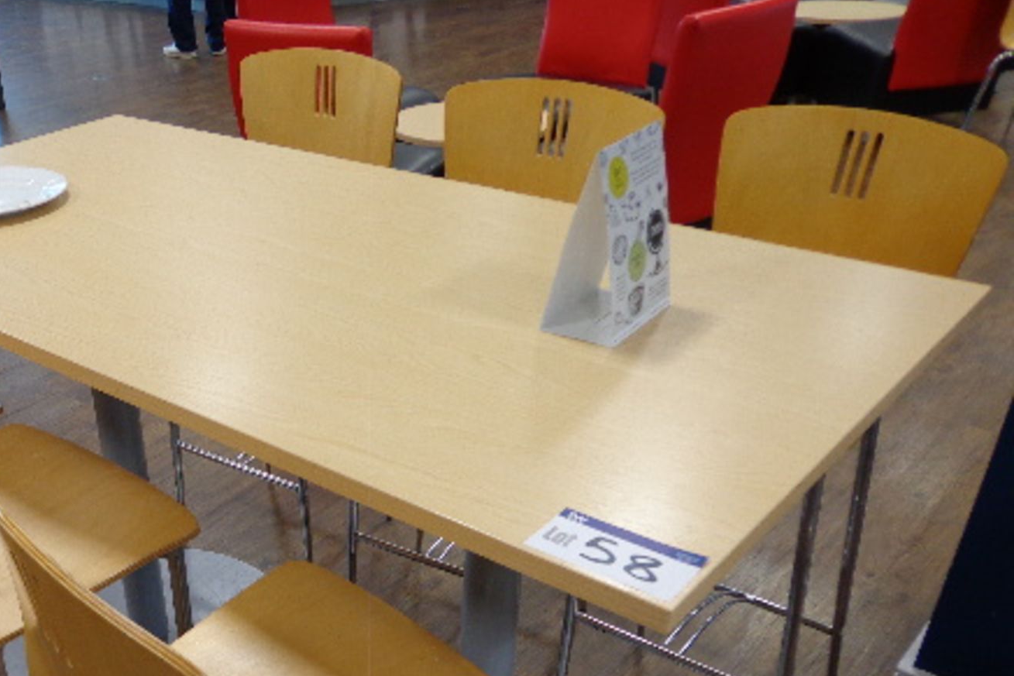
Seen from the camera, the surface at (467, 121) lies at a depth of 279.3 cm.
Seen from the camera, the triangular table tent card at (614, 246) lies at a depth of 182.7 cm.
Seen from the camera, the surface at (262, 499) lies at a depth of 334.3 cm.
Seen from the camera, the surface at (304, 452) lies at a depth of 171.1 cm.
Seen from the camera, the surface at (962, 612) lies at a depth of 248.6 cm.
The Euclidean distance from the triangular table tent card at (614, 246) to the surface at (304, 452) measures 43.1 cm.
